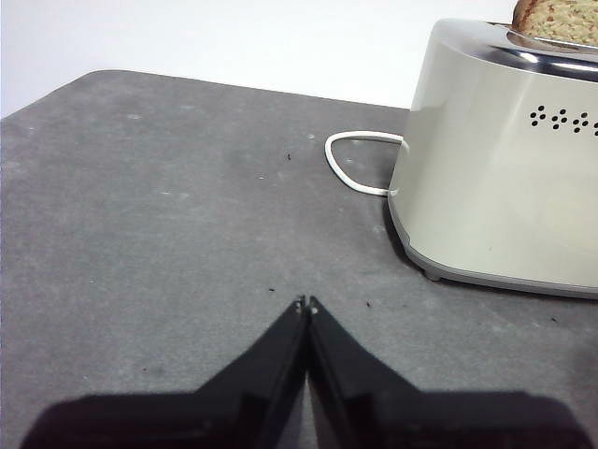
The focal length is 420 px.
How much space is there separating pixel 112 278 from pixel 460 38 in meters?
0.291

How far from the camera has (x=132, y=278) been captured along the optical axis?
30.5cm

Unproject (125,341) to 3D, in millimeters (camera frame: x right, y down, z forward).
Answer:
(-109, 71, 258)

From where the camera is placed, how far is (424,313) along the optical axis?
12.18 inches

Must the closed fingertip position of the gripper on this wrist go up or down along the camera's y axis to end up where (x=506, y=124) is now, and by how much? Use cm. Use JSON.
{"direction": "up", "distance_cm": 8.8}

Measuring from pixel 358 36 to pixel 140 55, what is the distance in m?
0.362

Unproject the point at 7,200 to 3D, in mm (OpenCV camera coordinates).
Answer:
(-257, -21, 366)

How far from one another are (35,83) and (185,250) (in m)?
0.587

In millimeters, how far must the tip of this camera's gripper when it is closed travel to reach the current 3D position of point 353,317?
172

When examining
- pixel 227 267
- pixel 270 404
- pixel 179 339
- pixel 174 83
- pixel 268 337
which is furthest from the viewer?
pixel 174 83

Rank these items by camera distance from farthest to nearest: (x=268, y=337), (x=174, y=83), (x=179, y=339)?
(x=174, y=83) → (x=179, y=339) → (x=268, y=337)

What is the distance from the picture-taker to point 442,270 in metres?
0.325

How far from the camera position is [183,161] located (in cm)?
46.8

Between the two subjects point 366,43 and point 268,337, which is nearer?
point 268,337

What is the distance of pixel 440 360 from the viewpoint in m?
0.274

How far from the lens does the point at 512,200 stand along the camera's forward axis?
28.4 centimetres

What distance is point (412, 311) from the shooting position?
31.0cm

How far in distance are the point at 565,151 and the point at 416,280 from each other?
139 millimetres

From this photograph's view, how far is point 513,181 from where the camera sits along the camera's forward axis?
27.7cm

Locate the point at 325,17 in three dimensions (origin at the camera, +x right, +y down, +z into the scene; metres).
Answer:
(0.031, -0.336, 0.689)

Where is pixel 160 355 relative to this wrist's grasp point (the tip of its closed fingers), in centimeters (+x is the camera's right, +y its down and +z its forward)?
(-8.7, 5.1, 12.0)

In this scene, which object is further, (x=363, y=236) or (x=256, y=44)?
(x=256, y=44)

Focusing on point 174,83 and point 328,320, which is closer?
point 328,320

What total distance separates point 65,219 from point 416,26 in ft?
1.991

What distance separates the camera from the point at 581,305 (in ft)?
1.109

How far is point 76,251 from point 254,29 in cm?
51.0

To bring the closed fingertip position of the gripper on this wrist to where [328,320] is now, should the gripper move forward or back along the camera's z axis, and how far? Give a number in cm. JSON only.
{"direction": "back", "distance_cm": 2.0}
